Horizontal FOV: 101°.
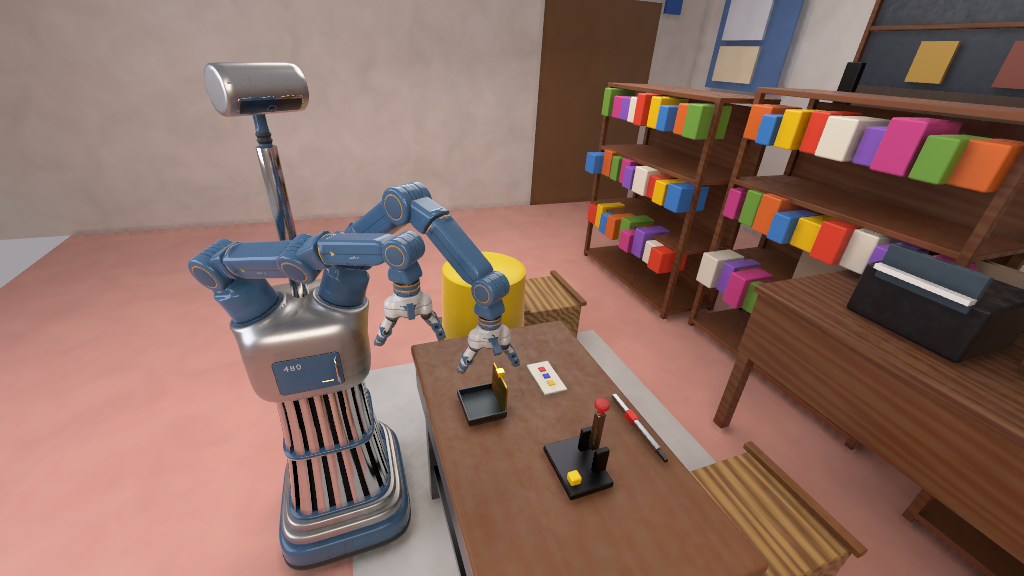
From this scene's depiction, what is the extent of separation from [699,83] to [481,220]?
3.385m

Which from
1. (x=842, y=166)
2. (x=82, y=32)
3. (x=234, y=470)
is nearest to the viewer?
(x=234, y=470)

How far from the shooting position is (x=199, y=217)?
437.4cm

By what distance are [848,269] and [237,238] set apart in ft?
16.014

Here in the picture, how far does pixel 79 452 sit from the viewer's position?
6.502ft

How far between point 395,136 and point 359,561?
4.135 meters

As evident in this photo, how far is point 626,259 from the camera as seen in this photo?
4.083 metres

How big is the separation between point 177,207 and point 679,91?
4.716 metres

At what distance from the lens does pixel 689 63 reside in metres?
5.513

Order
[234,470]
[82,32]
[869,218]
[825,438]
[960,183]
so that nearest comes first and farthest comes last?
[960,183], [234,470], [869,218], [825,438], [82,32]

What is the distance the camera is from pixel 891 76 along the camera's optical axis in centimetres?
352.3

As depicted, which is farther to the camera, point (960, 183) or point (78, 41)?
point (78, 41)

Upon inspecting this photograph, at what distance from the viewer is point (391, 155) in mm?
4751

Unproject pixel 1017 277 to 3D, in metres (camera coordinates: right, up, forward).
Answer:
(2.062, 0.043, 1.741)

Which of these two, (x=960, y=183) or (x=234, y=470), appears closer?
(x=960, y=183)

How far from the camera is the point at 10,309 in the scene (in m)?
2.953

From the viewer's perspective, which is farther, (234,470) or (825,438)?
(825,438)

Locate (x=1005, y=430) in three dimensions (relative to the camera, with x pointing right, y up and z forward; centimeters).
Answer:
(144.4, -41.7, 124.8)

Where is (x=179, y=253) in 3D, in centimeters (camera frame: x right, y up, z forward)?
(-299.8, 31.1, 384.7)

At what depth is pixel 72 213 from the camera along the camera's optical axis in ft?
13.102

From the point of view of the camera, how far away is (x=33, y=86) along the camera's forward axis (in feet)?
11.539

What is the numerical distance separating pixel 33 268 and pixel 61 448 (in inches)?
97.96

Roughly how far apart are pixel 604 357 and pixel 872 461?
1448 mm
